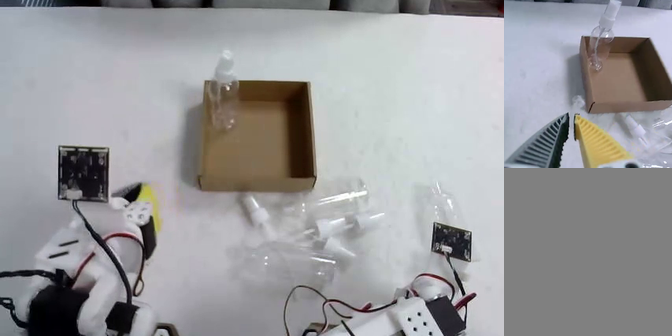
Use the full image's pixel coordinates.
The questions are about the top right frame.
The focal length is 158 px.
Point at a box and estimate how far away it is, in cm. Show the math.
Pixel: (655, 66)
Edge pixels: (582, 75), (666, 70)
Apparent size = sqrt((666 - 582)**2 + (75 - 70)**2) = 84 px
Real size ~ 15.7 cm
Distance from the camera = focal length * real size / apparent size = 158 * 15.7 / 84 = 29.5 cm
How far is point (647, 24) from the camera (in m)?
0.455
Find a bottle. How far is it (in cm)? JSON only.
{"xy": [600, 43], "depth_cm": 28.6}
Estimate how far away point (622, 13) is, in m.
0.470
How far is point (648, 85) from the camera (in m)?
0.337
